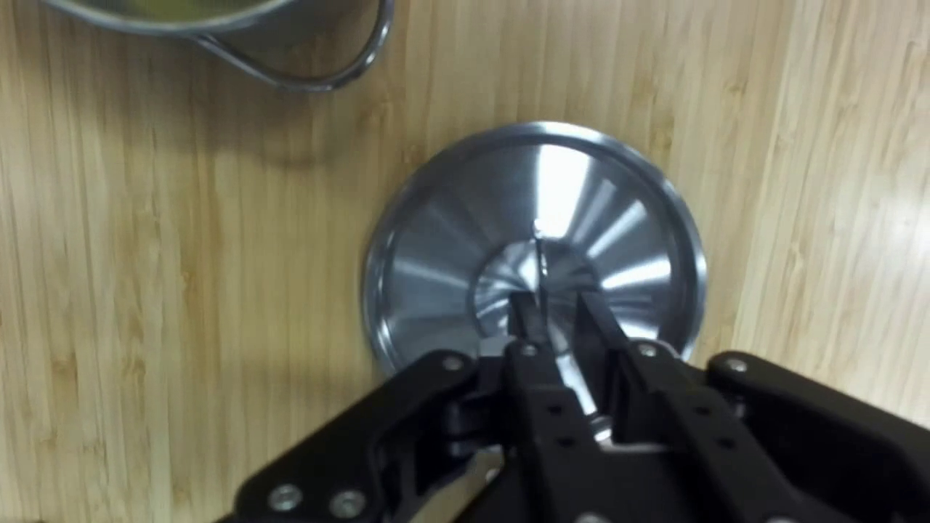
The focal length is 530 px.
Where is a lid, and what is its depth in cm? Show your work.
Position in the image: (540, 211)
Endpoints: (368, 252), (698, 235)
Apparent span = sqrt((698 - 368)^2 + (252 - 235)^2) = 330 px
True span: about 11.3 cm
Distance from the camera = focal length * true span / apparent span = 530 * 11.3 / 330 = 18.1 cm
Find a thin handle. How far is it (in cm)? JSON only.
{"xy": [317, 84], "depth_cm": 16.7}
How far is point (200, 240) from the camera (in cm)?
18.1
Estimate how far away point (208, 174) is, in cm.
17.6
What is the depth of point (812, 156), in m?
0.187
